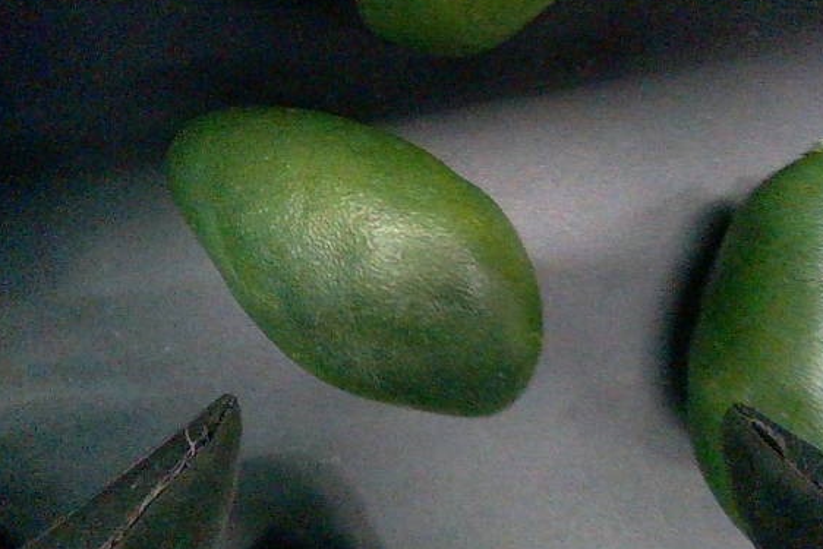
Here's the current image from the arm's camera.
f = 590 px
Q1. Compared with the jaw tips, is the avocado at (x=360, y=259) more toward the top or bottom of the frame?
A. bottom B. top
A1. B.

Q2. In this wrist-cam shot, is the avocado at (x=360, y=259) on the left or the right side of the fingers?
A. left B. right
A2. A.

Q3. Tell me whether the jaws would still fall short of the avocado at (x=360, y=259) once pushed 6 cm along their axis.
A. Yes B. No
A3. B.

